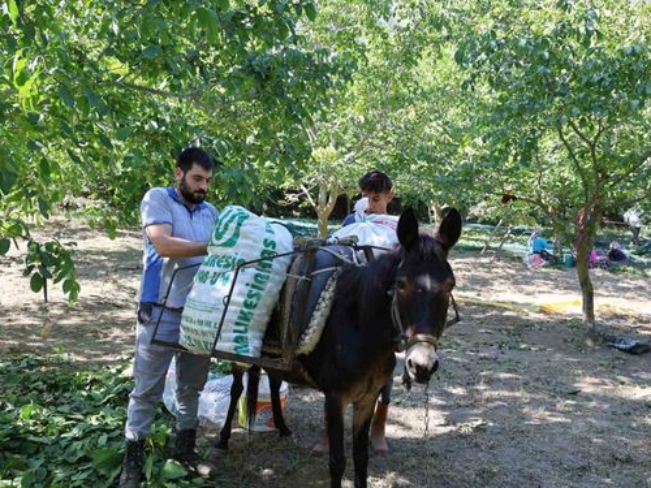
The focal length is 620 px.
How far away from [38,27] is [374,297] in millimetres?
2332

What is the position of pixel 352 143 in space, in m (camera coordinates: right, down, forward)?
(0.51, -1.92, 11.88)

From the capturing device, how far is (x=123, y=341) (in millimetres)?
7065

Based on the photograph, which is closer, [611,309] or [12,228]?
[12,228]

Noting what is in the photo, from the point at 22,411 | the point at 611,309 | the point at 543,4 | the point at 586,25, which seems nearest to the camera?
the point at 22,411

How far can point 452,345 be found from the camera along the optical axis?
7.57m

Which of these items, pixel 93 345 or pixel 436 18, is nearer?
pixel 93 345

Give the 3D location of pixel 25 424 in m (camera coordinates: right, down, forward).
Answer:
(-1.97, 1.19, 4.04)

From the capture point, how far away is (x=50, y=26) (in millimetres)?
3735

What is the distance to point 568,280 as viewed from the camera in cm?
1345

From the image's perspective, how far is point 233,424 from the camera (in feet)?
15.3

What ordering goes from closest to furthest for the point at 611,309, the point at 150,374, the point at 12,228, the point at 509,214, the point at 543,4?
the point at 12,228, the point at 150,374, the point at 543,4, the point at 611,309, the point at 509,214

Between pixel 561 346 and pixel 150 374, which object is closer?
pixel 150 374

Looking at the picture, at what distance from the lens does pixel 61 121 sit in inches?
132

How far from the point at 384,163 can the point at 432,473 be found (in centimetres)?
766

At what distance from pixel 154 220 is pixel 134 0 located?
174 cm

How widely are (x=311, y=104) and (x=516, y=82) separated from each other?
2813 mm

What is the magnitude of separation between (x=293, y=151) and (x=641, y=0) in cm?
566

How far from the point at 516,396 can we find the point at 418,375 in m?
3.45

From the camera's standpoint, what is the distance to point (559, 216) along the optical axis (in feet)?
31.1

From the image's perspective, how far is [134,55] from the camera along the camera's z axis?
4.54 metres

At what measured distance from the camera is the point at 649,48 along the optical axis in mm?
6253

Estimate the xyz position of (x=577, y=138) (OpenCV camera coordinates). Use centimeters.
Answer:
(330, -138, 817)
